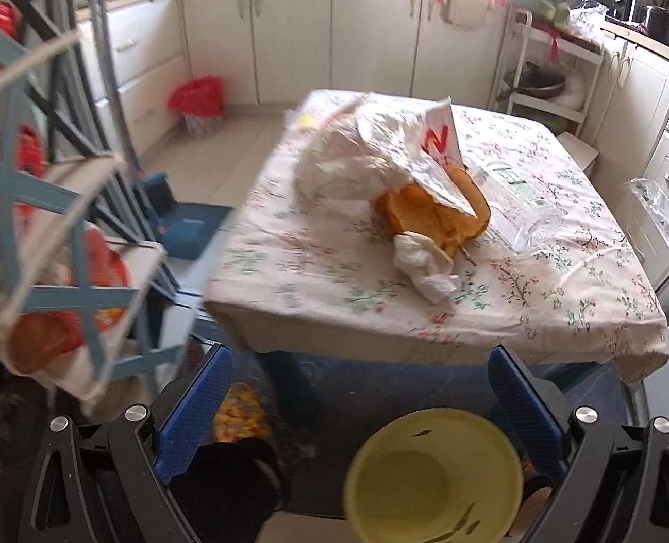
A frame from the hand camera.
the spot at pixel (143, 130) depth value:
1.079 m
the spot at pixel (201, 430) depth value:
0.084 m
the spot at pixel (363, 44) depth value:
1.084 m
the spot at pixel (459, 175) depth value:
0.299 m
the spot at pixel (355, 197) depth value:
0.286 m
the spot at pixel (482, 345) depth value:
0.226 m
